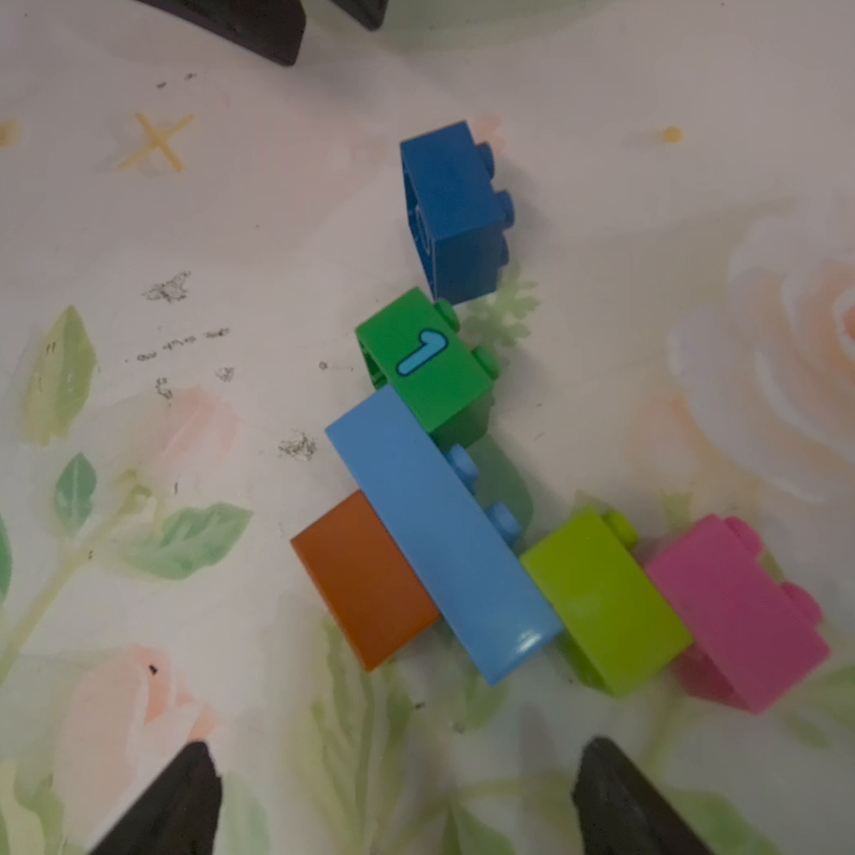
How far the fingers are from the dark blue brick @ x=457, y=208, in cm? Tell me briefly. I'd put it at 11.9 cm.
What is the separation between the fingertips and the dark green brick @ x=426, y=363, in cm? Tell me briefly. 7.8 cm in a straight line.
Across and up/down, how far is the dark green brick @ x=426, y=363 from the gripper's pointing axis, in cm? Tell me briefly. Move the gripper 0.6 cm right and 4.7 cm up.
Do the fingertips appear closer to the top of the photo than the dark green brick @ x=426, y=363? No.
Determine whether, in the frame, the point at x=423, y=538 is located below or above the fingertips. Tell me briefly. In the frame, the point at x=423, y=538 is above the fingertips.
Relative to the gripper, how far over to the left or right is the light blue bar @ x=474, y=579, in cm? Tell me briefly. That's 1.5 cm right.
